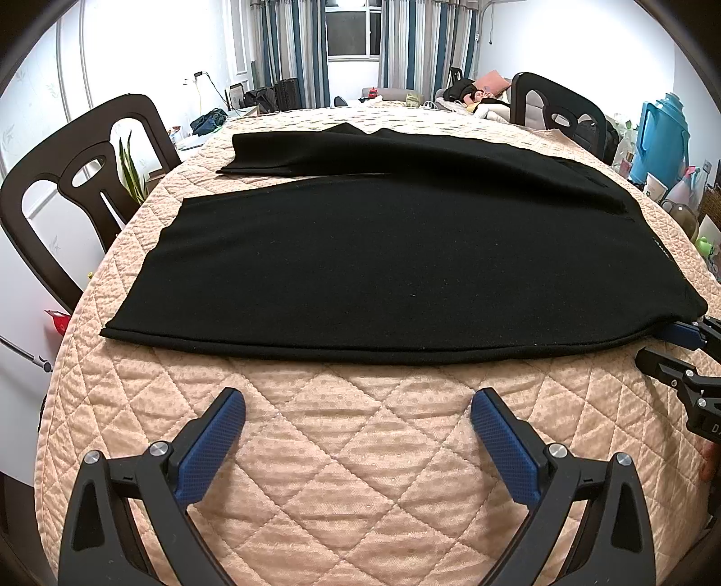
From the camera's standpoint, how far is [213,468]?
75 mm

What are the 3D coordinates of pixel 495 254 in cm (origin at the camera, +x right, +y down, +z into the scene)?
(9.4, -3.7, 16.7)

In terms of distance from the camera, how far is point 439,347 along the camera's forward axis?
0.125 meters

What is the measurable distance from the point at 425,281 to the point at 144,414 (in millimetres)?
168

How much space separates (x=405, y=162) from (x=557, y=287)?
172 mm

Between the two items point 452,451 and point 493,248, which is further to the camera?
point 493,248

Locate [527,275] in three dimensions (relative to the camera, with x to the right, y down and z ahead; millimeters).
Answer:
(112, -22, 155)

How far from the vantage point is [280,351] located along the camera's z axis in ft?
0.406

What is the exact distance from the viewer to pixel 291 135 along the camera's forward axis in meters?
0.243

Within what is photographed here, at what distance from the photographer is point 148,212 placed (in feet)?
0.722

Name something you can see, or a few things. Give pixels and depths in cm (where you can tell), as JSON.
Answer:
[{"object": "blue jug", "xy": [663, 135]}, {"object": "window", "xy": [353, 26]}, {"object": "table", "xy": [361, 450], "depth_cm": 10.0}]

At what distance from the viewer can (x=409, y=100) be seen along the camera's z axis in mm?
1384

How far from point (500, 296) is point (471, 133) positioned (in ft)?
1.291

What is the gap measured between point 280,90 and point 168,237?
3976 millimetres

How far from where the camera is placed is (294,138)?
242 millimetres

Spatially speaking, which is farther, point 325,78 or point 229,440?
point 325,78

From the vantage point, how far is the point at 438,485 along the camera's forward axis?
8.9 cm

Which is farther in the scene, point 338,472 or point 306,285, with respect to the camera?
point 306,285
